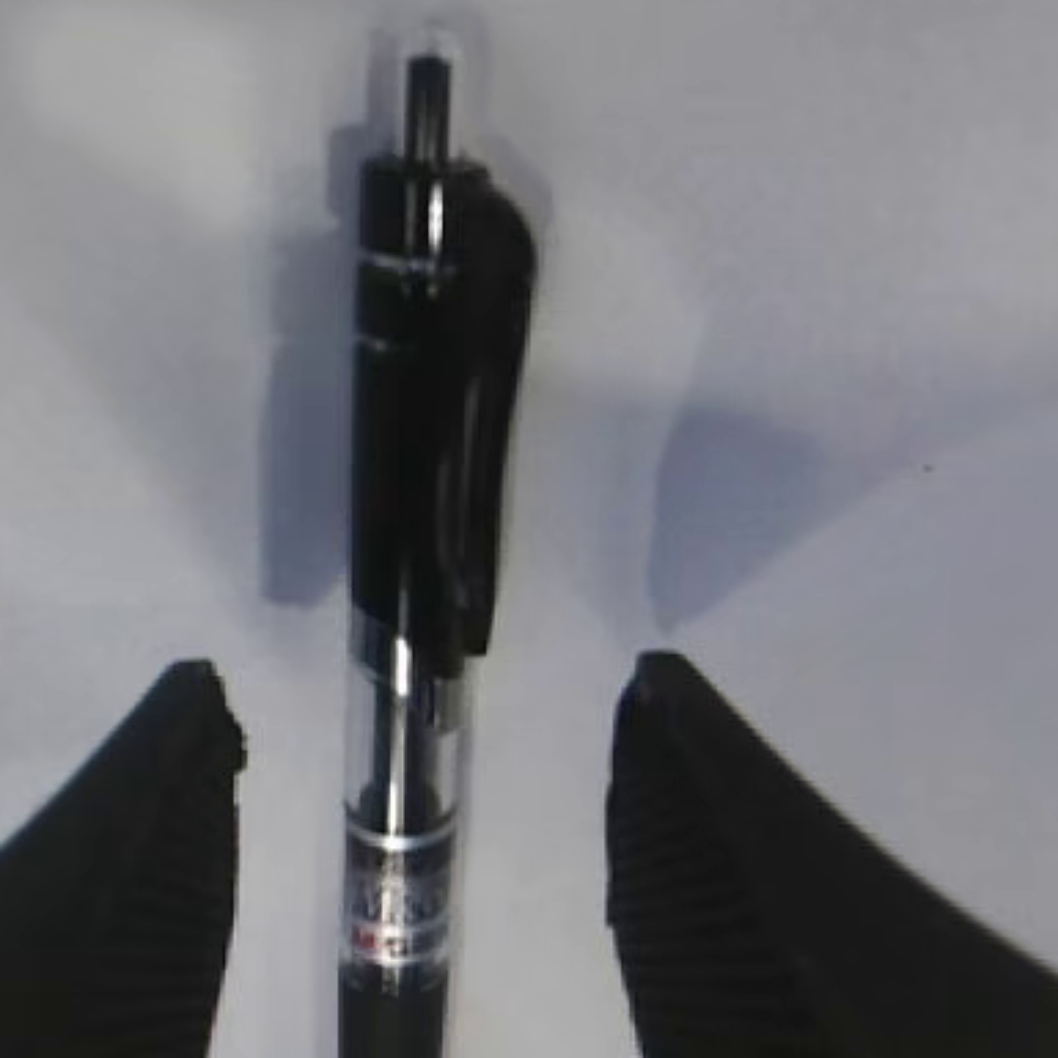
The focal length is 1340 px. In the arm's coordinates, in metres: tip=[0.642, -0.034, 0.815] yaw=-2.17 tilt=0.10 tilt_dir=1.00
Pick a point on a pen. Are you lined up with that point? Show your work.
Pen: at (427, 438)
Going straight down, the gripper lands at: (419, 645)
Offset right in the picture ~ 0.000 m
Offset up in the picture ~ 0.021 m
Picture right, in the arm's axes = (cos(yaw), sin(yaw)) = (cos(-2.17), sin(-2.17)) = (-0.564, -0.826)
Picture up, in the arm's axes = (-sin(yaw), cos(yaw)) = (0.826, -0.564)
Move = offset right * picture right + offset up * picture up = 0.000 * (-0.564, -0.826) + 0.021 * (0.826, -0.564) = (0.017, -0.012) m
New position = tip + move = (0.642, -0.034) + (0.017, -0.012) = (0.659, -0.046) m
Distance to move = sqrt(0.017**2 + (-0.012)**2) = 0.021 m
Lined up (within 0.02 m)? 0.021 >= 0.02, so no
